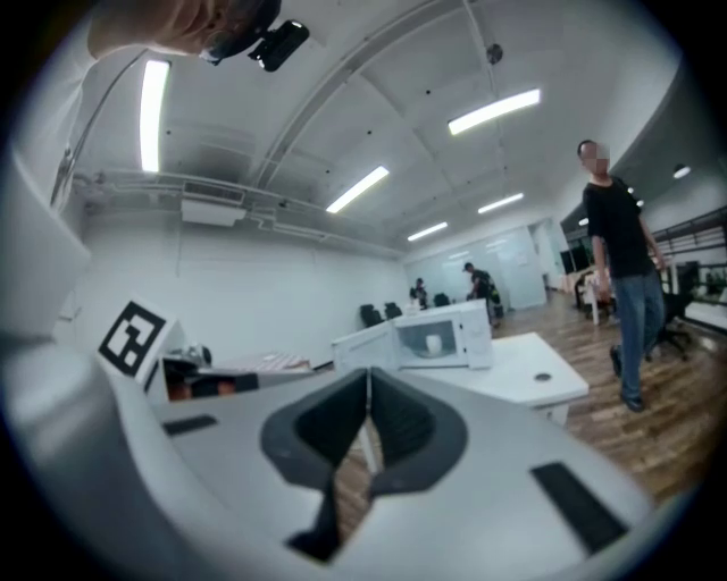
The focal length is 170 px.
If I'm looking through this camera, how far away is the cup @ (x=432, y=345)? 77.7 centimeters
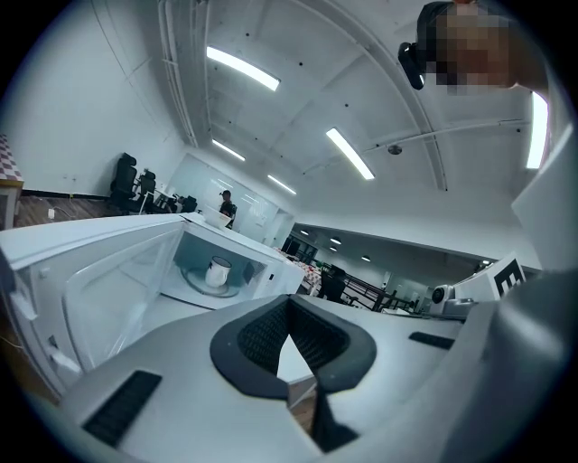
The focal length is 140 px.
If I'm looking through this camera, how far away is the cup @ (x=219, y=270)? 42.7 centimeters
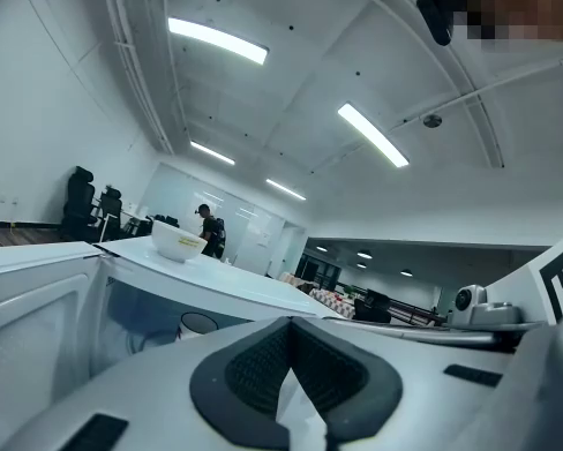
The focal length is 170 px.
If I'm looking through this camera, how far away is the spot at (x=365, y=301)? 175.6 centimeters
